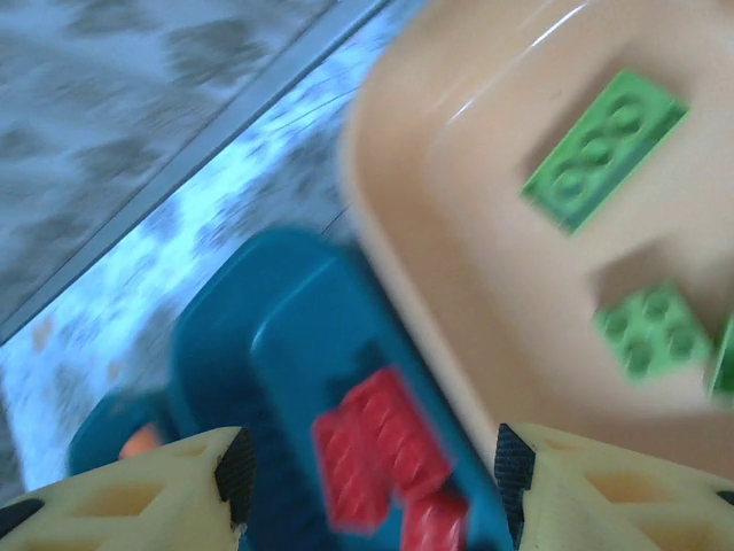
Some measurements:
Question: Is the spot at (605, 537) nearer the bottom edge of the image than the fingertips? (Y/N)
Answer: Y.

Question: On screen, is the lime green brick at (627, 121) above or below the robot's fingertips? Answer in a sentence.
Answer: The lime green brick at (627, 121) appears above the robot's fingertips in the photo.

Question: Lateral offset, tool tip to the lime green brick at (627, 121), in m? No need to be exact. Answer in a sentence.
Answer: The left/right displacement of the lime green brick at (627, 121) relative to the tool tip is 0.10 metres to the right.

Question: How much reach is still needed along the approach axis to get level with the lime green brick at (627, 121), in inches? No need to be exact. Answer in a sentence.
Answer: Only counting the approach direction, the lime green brick at (627, 121) is forward of the fingertip plane by 5 inches.

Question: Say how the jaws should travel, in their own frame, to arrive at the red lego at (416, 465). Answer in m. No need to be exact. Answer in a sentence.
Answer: In the gripper's frame, the offset from the fingertips to the red lego at (416, 465) is 0.02 metres to the right, 0.12 metres down and 0.10 metres forward.

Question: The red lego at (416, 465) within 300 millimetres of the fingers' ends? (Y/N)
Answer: Y

